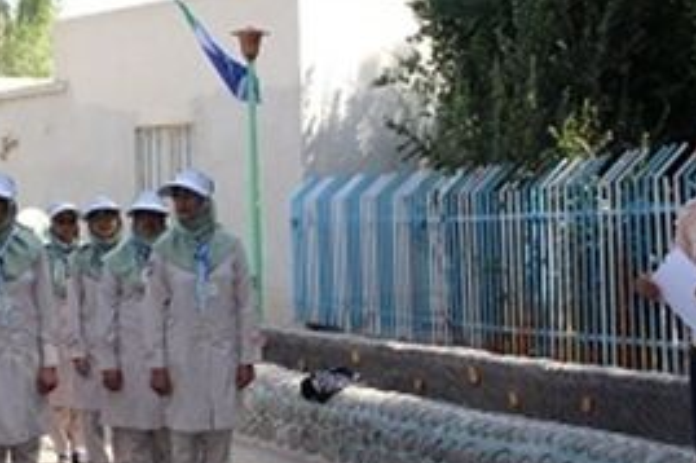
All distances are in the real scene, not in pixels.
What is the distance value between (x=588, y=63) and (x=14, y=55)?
31311 millimetres

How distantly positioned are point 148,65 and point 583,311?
12902 mm

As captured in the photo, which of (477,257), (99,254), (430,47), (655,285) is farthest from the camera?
(430,47)

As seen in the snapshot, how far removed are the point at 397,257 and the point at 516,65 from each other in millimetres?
2332

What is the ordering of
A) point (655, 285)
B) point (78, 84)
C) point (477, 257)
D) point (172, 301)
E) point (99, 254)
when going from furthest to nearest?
point (78, 84) → point (477, 257) → point (99, 254) → point (172, 301) → point (655, 285)

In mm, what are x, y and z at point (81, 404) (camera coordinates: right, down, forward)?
(-1755, 1142, 11888)

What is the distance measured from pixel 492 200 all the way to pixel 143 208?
16.6 ft

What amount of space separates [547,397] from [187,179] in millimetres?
3232

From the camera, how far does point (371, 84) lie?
23.1 m

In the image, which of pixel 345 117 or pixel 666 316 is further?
pixel 345 117

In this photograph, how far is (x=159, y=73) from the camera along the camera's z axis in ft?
82.3

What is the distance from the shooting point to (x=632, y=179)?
42.4ft

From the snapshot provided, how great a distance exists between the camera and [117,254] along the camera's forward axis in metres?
11.2

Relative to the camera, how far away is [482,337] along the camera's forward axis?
1528cm

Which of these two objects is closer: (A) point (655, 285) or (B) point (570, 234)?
(A) point (655, 285)

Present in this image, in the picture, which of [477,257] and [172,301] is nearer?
[172,301]

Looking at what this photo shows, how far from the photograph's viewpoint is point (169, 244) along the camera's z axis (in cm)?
978

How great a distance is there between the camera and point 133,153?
25545mm

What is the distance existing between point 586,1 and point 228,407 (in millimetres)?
10078

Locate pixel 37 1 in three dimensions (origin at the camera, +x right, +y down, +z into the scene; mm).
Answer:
(-8199, -6090, 47936)

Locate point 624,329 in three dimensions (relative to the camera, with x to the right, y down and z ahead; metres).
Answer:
(1.95, 0.70, 12.96)

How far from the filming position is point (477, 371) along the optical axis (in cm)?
1261

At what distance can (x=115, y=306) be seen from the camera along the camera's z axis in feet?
36.7
